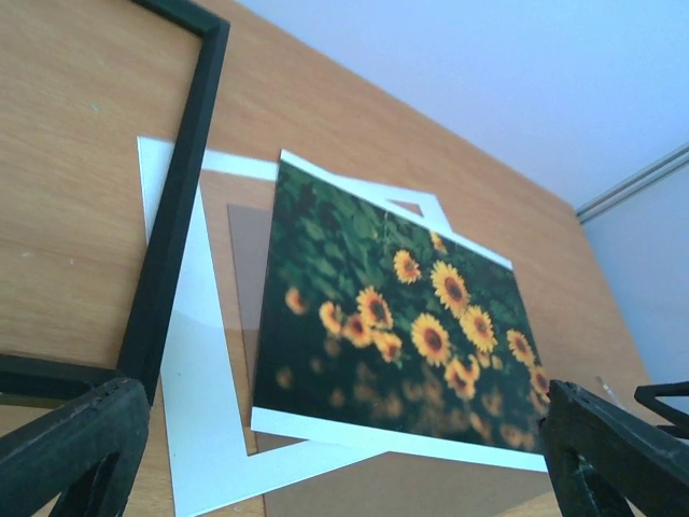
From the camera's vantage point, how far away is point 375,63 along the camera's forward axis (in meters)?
0.668

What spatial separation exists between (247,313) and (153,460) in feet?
0.405

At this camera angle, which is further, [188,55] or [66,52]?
[188,55]

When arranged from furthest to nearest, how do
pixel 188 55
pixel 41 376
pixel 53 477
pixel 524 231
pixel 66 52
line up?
1. pixel 524 231
2. pixel 188 55
3. pixel 66 52
4. pixel 41 376
5. pixel 53 477

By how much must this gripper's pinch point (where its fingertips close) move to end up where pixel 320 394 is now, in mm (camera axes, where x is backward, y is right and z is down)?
(-247, -17, 79)

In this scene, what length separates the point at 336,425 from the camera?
1.103 ft

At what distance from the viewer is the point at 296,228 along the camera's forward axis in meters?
0.424

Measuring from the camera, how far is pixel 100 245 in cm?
30.4

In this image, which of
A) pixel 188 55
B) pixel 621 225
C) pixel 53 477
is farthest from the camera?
pixel 621 225

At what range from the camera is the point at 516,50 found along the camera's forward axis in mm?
655

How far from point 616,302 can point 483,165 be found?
37.5 cm

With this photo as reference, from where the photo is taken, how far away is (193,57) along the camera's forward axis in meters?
0.468

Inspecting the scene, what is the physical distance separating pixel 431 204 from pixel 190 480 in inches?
17.95

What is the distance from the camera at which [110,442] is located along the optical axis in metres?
0.081

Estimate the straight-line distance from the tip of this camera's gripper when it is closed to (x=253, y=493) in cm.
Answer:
22.8

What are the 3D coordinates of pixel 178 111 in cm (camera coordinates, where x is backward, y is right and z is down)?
(-41.4, -16.1, -14.2)

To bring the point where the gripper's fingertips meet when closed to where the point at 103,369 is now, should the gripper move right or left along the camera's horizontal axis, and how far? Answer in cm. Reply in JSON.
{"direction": "left", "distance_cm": 14.5}

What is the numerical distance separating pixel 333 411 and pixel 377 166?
0.340 metres

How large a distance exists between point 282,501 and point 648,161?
95.0 cm

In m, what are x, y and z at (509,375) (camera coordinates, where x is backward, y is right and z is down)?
(-0.496, 0.200, 0.142)

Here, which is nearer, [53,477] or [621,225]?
[53,477]

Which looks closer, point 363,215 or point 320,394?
point 320,394

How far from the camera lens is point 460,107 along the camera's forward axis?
0.741 meters

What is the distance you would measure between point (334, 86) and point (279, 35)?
10.7 centimetres

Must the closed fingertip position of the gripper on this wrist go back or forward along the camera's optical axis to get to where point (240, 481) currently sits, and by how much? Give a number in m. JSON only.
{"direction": "forward", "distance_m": 0.181}

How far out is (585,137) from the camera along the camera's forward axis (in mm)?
801

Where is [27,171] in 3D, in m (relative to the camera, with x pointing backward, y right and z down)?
(-0.301, -0.227, -0.060)
